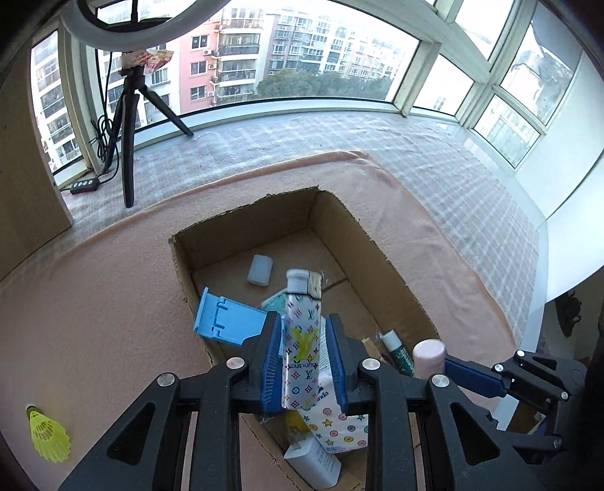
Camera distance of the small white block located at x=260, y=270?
0.228 m

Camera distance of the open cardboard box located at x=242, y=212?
0.209 m

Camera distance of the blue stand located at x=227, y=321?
0.158 m

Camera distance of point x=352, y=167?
0.385 m

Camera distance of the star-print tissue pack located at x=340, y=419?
0.136 m

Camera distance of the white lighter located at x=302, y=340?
0.115 m

